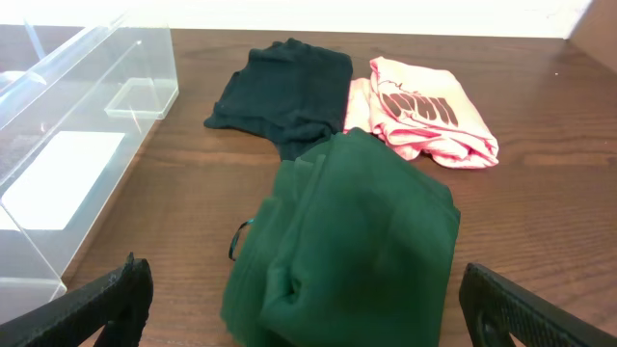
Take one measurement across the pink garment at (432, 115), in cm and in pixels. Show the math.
Real size ≈ 15.5 cm
Edges: (349, 99), (486, 127)
Size in pixels = sqrt((486 - 349)^2 + (127 - 99)^2) = 140 px
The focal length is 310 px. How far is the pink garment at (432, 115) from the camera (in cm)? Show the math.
Distance = focal length * real size / size in pixels = 310 * 15.5 / 140 = 34.3 cm
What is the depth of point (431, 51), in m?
0.525
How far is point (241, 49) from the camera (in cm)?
50.0
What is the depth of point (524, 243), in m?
0.266
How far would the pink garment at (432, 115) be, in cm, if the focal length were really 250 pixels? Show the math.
Distance = focal length * real size / size in pixels = 250 * 15.5 / 140 = 27.7 cm
